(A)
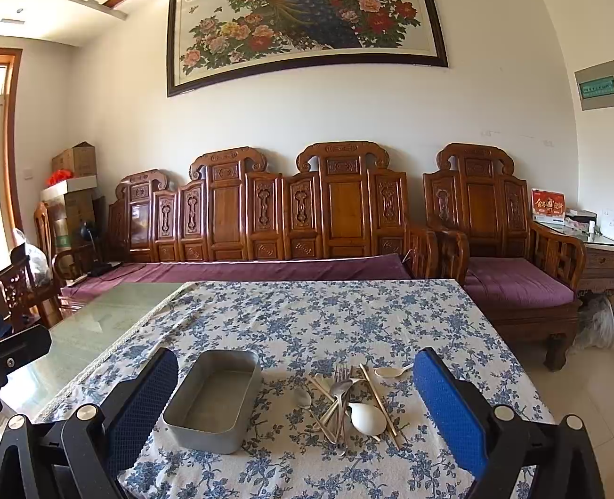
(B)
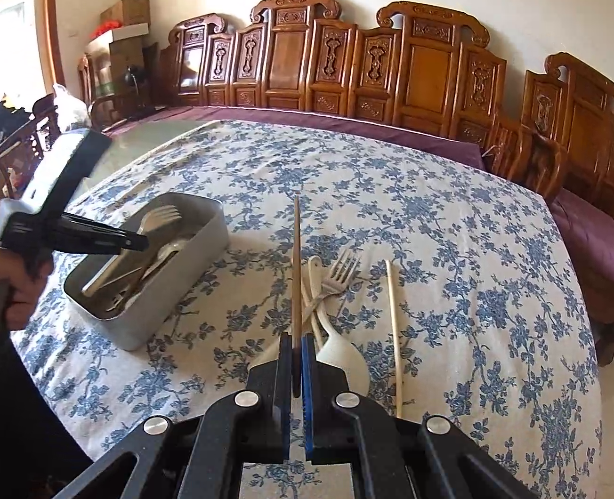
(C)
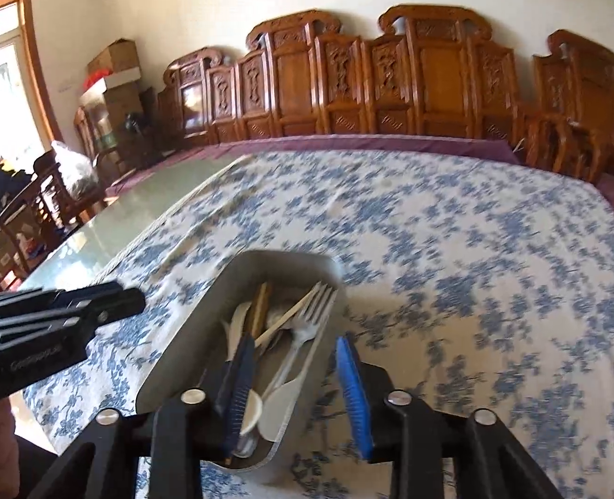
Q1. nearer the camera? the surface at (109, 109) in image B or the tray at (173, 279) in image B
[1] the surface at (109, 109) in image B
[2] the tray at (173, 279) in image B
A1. [2] the tray at (173, 279) in image B

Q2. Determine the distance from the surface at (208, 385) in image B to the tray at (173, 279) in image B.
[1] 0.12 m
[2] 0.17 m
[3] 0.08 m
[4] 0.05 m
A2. [1] 0.12 m

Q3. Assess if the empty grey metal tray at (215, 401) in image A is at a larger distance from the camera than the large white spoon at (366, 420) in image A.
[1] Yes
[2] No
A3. [1] Yes

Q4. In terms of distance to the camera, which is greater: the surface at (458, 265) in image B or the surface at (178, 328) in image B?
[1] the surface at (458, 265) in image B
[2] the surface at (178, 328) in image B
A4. [1] the surface at (458, 265) in image B

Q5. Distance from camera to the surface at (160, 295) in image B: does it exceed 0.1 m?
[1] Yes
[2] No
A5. [1] Yes

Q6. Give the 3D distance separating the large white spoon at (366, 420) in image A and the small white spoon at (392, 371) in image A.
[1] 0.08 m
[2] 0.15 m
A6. [2] 0.15 m

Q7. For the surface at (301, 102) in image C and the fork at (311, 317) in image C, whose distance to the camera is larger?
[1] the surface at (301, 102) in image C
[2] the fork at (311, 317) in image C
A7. [1] the surface at (301, 102) in image C

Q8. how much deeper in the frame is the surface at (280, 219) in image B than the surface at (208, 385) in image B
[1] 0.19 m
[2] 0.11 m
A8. [1] 0.19 m

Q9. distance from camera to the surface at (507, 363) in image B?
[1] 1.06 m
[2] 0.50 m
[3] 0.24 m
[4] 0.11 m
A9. [3] 0.24 m

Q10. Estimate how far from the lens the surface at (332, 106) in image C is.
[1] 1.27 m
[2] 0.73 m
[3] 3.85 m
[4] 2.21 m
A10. [1] 1.27 m

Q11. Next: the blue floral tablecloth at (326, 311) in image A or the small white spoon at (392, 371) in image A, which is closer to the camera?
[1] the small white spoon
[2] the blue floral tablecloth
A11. [1] the small white spoon

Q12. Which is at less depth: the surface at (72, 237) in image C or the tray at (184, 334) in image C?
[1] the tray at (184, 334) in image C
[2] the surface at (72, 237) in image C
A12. [1] the tray at (184, 334) in image C

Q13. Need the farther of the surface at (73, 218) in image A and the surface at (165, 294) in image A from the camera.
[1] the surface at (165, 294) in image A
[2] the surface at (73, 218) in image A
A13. [2] the surface at (73, 218) in image A

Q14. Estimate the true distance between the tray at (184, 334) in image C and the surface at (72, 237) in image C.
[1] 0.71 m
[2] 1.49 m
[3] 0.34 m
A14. [1] 0.71 m

